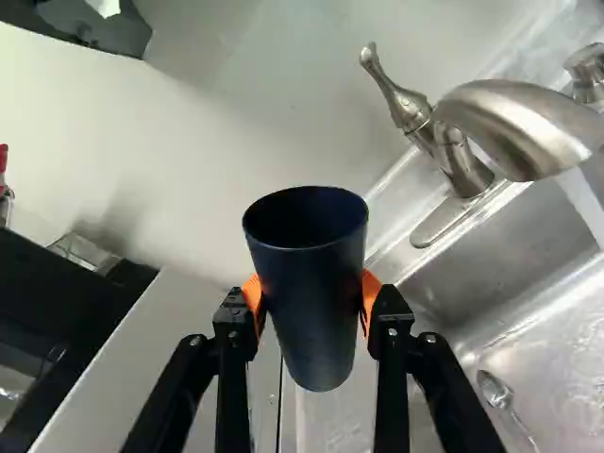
[request] depth of the faucet at x=514, y=127
[reply] 132 mm
[request] depth of the spot at pixel x=304, y=440
[reply] 360 mm
[request] depth of the spot at pixel x=360, y=125
[reply] 406 mm
[request] depth of the spot at pixel x=109, y=55
[reply] 340 mm
[request] depth of the spot at pixel x=179, y=144
[reply] 410 mm
[request] depth of the spot at pixel x=140, y=173
[reply] 432 mm
